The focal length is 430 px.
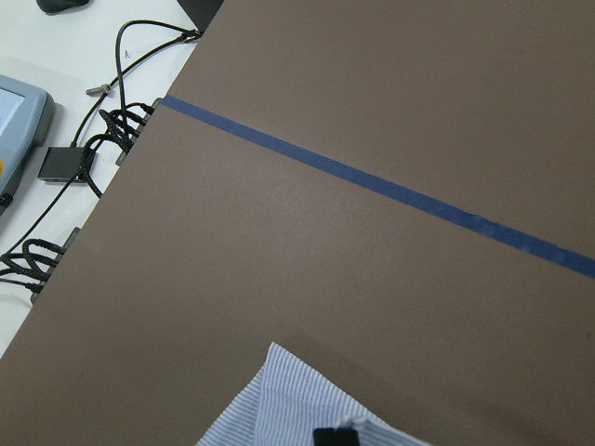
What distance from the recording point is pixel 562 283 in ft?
0.751

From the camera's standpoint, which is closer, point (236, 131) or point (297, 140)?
point (297, 140)

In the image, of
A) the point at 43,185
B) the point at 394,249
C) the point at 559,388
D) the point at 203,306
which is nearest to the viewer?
the point at 559,388

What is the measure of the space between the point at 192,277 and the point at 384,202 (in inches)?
5.66

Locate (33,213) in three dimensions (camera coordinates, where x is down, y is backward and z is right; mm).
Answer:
(-10, -530, -328)

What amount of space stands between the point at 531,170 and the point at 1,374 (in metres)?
0.407

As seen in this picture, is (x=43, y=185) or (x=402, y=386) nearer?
(x=402, y=386)

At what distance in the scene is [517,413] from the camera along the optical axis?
0.216 m

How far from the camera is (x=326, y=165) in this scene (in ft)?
0.986

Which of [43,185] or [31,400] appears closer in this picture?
[31,400]

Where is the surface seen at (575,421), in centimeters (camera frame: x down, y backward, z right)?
(9.7, -20.7, 13.5)

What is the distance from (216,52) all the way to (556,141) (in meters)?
0.274

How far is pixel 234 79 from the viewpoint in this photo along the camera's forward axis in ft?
1.170

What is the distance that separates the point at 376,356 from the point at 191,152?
0.211 m

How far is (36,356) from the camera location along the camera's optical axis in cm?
32.9

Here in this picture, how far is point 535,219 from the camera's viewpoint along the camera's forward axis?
24.4 centimetres

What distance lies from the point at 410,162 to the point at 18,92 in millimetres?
543

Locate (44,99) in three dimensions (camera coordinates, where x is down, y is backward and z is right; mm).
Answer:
(-158, -556, -330)

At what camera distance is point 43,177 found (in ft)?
1.750

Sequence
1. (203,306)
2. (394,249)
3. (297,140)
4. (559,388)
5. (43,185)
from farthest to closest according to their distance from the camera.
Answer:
1. (43,185)
2. (297,140)
3. (203,306)
4. (394,249)
5. (559,388)

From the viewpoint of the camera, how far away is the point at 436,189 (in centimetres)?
26.9

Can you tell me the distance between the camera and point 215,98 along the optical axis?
0.357 metres

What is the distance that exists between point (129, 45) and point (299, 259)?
0.459 meters
